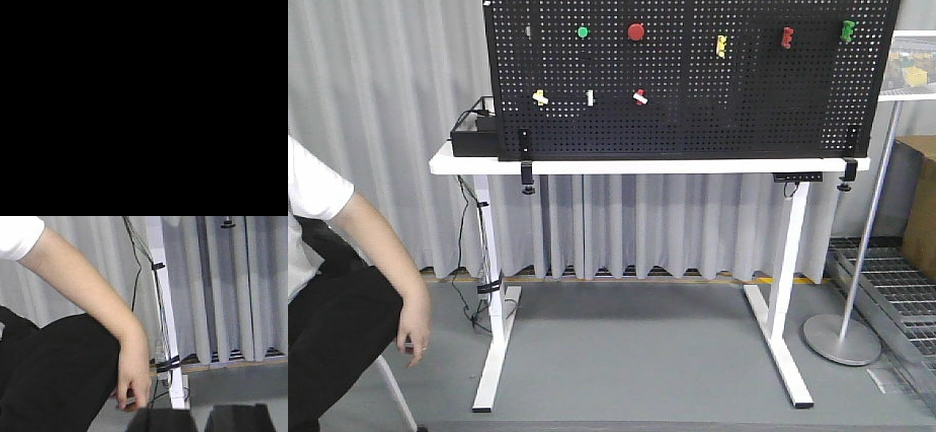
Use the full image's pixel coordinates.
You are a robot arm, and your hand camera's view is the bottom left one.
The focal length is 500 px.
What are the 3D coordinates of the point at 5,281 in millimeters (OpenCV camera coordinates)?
(-533, -166, 2037)

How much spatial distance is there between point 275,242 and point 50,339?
1.174 metres

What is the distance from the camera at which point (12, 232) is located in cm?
96.0

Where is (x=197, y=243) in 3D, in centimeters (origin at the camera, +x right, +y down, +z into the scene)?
(20.0, -30.3, 188.5)

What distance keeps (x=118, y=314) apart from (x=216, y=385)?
1.102 m

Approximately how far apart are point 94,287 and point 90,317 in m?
0.059

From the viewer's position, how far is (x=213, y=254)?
6.186ft

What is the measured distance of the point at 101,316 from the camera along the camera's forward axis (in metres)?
0.963

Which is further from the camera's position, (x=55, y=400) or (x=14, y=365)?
(x=14, y=365)

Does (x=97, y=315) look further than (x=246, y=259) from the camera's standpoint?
No

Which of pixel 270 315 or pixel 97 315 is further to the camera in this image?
pixel 270 315

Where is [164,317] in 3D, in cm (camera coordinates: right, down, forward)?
(6.2, -2.0, 151.5)

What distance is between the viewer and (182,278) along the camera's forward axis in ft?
6.536

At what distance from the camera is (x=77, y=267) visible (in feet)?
3.214

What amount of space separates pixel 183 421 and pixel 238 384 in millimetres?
1892

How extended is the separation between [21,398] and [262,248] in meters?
1.286

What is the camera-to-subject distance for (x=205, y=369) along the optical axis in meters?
2.096

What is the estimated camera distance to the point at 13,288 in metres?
2.058

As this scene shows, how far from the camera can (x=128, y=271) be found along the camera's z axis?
1.990 metres

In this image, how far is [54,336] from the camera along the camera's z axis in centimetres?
96.4

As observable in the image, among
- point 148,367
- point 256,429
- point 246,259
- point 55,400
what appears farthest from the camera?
point 246,259

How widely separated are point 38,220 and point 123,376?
0.340 metres

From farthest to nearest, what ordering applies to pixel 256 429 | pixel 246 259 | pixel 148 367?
pixel 246 259, pixel 148 367, pixel 256 429
